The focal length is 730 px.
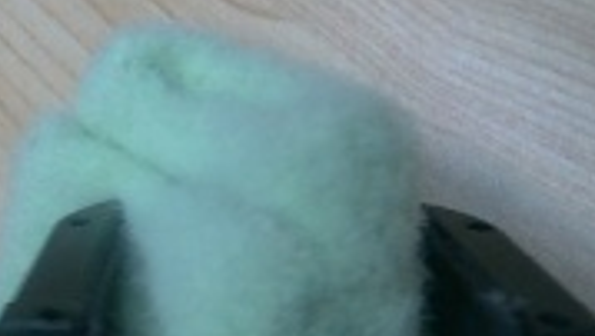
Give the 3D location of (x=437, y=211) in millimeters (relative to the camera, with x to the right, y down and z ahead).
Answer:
(19, 6, 106)

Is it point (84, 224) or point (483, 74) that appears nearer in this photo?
point (84, 224)

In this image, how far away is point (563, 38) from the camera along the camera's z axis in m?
0.126

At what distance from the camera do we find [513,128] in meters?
0.122

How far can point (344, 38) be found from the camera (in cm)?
13.8

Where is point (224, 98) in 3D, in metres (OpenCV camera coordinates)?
(-0.009, -0.008, 0.089)

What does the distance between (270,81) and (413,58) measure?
0.048 m

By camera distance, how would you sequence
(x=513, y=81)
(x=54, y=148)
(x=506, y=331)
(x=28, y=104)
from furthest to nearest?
(x=28, y=104) > (x=513, y=81) > (x=54, y=148) > (x=506, y=331)

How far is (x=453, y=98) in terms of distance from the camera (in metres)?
0.127

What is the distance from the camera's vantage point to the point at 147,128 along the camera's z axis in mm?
91

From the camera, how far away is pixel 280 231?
8.1cm

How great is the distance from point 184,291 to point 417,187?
0.033 metres

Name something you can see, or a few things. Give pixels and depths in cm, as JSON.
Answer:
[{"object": "green fuzzy sock", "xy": [244, 284], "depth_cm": 7.7}]

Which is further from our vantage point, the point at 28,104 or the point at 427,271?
the point at 28,104

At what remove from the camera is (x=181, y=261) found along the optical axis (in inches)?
3.19

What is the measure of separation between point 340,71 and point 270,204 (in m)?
0.057

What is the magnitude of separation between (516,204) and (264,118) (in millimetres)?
49

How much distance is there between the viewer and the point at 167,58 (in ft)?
0.303
